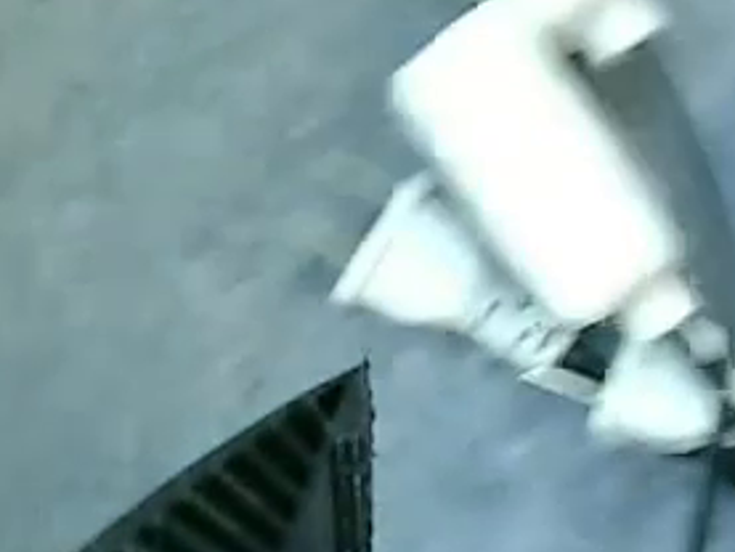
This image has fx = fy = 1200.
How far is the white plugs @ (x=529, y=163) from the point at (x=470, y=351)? 0.05m
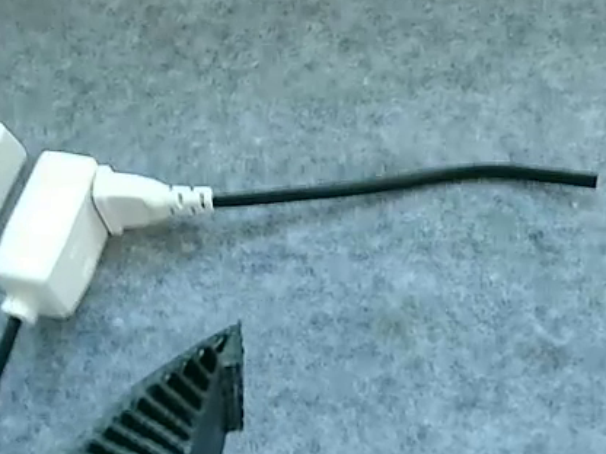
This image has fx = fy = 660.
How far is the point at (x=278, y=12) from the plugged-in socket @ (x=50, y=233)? 0.13m
